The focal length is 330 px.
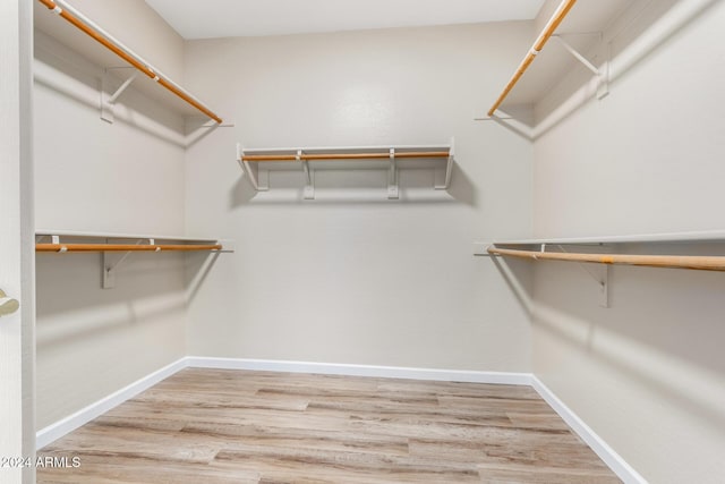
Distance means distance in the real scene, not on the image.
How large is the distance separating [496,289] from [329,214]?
4.01ft

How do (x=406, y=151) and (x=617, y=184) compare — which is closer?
(x=617, y=184)

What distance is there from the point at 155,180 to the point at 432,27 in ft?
6.74

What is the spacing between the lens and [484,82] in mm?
2174

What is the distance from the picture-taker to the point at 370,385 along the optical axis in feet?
6.91

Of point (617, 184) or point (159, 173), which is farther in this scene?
point (159, 173)

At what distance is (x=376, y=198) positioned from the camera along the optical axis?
225 centimetres

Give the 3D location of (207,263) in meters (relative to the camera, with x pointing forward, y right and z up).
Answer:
(2.38, -1.11, -0.15)

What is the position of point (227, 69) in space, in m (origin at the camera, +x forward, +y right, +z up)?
(2.36, -0.96, 1.22)

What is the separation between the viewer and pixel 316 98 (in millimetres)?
2291

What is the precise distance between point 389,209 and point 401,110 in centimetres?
67

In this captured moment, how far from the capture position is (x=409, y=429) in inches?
64.3

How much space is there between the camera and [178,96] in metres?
2.01

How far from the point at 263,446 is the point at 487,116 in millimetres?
2252

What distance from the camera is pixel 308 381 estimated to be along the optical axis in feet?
7.09

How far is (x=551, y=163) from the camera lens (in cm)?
192

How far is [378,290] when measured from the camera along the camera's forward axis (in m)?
2.26

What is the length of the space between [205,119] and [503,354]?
103 inches

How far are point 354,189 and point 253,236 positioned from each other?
79cm

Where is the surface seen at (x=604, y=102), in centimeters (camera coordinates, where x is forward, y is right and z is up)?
(143, 104, 60)
